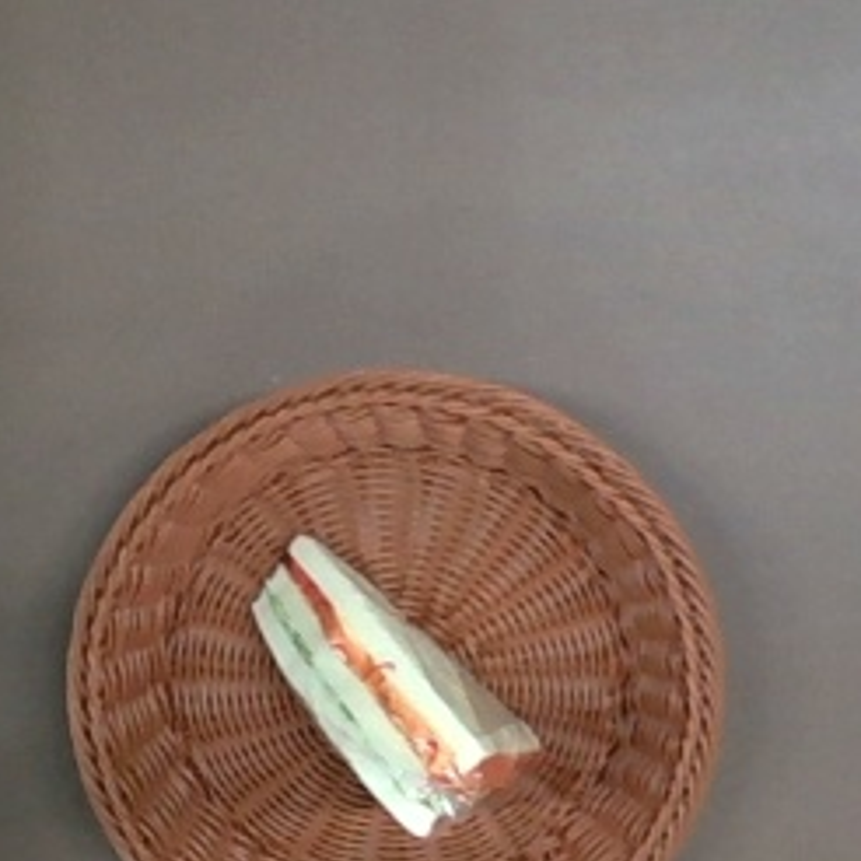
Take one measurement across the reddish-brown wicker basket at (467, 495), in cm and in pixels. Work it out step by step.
Physical size ≈ 29.5 cm
Opposite edges: (71, 686), (722, 686)
Size in the image = 722 − 71 = 651 px
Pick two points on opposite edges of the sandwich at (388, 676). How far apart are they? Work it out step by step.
Physical size ≈ 5.9 cm
Opposite edges: (330, 740), (424, 637)
Size in the image = √((424 − 330)² + (740 − 637)²) = 139 px
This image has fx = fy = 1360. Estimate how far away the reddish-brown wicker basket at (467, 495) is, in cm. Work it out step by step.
Depth = focal length × physical size / size in the image = 1360 × 29.5 / 651 = 61.6 cm
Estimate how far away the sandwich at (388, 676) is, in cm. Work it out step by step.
Depth = focal length × physical size / size in the image = 1360 × 5.9 / 139 = 57.7 cm
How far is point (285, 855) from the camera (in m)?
0.670
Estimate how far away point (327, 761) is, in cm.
66.6
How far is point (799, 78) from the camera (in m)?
0.615
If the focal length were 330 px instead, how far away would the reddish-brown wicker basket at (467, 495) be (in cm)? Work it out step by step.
Depth = focal length × physical size / size in the image = 330 × 29.5 / 651 = 15.0 cm
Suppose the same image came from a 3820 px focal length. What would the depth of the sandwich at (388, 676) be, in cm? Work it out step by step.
Depth = focal length × physical size / size in the image = 3820 × 5.9 / 139 = 162.1 cm
